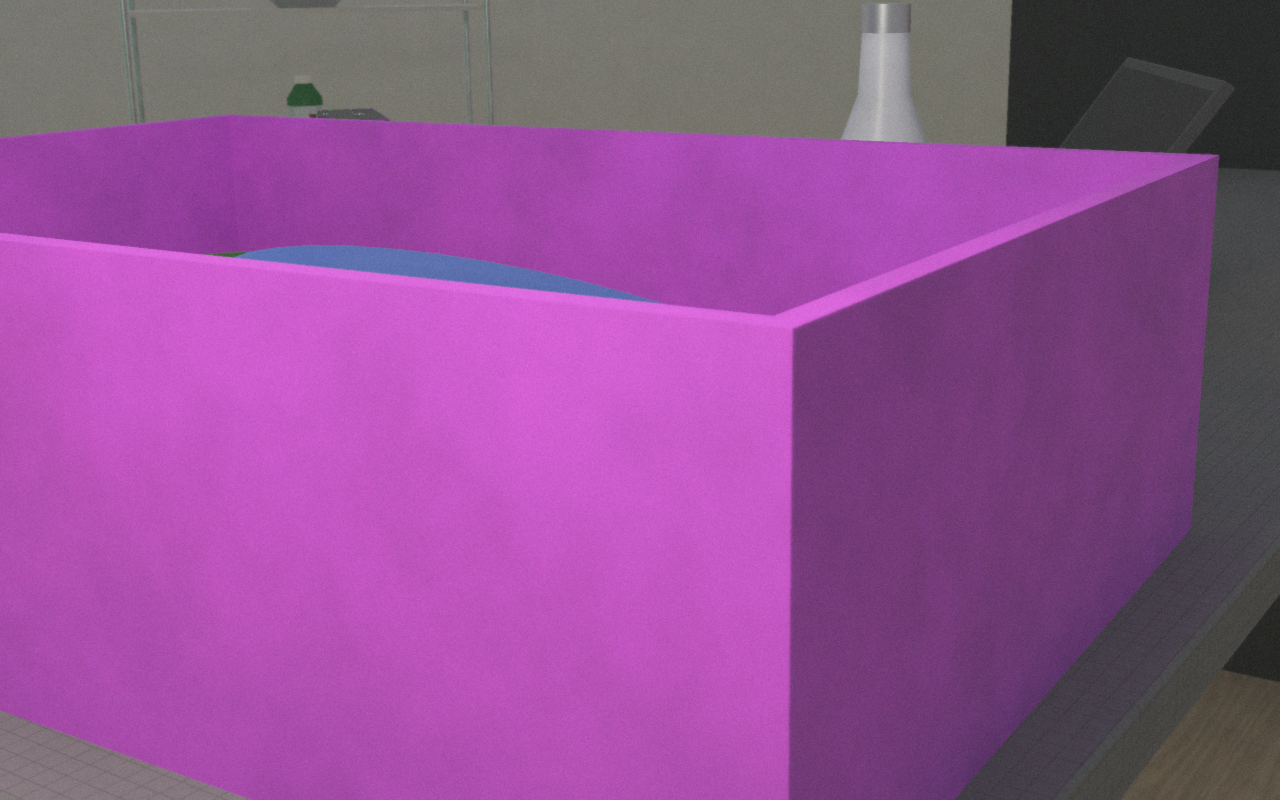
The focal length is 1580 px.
Which is the closer of the two, the point at (379,38) or the point at (987,491)? Answer: point at (987,491)
Ranking the point at (1221,649) and the point at (428,50) by distance from the camera, which comes out farther? Answer: point at (428,50)
Range to the point at (433,254)? Use inches. Digits only. Answer: 27.8
In this photo, does the point at (919,363) lie less than 7.2in from the point the shot was taken from? Reply YES or NO. Answer: NO
